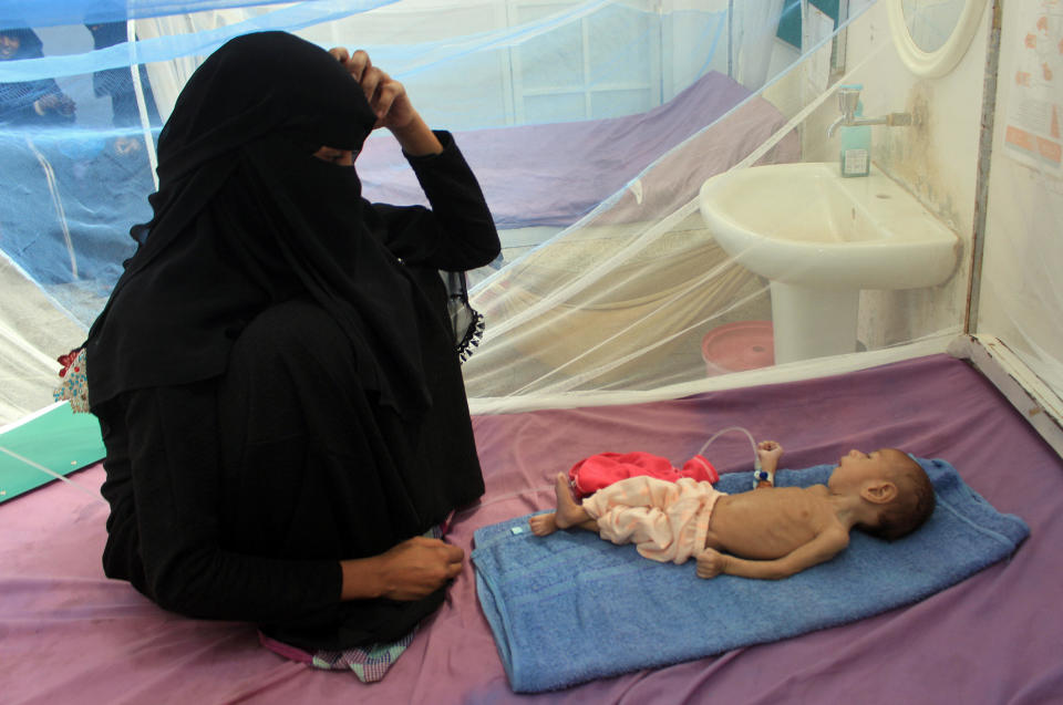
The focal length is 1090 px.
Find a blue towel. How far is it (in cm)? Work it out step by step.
Pixel: (693, 615)
Opposite edges: (489, 620), (1025, 536)
Size in pixels = sqrt((1025 - 489)^2 + (620 - 536)^2) = 543 px
True size ≈ 73.5 cm
Depth = focal length * true size / size in pixels = 1090 * 73.5 / 543 = 147.5 cm
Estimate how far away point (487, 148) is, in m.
2.460
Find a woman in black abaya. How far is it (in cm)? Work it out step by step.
Pixel: (289, 355)
Opposite edges: (280, 639), (293, 37)
Size in pixels = sqrt((293 - 280)^2 + (639 - 37)^2) = 602 px
True size ≈ 76.9 cm
Depth = focal length * true size / size in pixels = 1090 * 76.9 / 602 = 139.2 cm
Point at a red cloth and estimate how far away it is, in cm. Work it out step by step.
Pixel: (633, 467)
Opposite edges: (568, 474), (715, 468)
Size in pixels = sqrt((715 - 568)^2 + (474 - 468)^2) = 147 px
True size ≈ 23.1 cm
Depth = focal length * true size / size in pixels = 1090 * 23.1 / 147 = 171.3 cm
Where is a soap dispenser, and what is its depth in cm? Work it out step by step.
Pixel: (856, 147)
Opposite edges: (854, 175), (859, 102)
Size in pixels = sqrt((859 - 854)^2 + (175 - 102)^2) = 73 px
True size ≈ 13.7 cm
Depth = focal length * true size / size in pixels = 1090 * 13.7 / 73 = 204.6 cm
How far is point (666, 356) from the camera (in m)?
2.145
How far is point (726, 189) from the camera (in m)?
2.100
